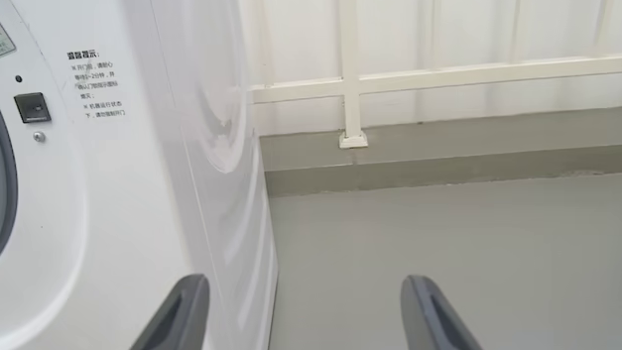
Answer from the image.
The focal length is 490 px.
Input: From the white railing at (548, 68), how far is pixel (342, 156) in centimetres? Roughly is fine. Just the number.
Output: 49
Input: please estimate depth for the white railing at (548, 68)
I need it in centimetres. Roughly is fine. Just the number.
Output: 112
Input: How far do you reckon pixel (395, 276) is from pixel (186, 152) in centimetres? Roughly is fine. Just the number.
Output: 57
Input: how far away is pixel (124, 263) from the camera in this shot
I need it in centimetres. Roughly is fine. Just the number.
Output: 39
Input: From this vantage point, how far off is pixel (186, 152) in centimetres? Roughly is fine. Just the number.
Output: 40
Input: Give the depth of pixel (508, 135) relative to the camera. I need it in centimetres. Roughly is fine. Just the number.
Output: 122
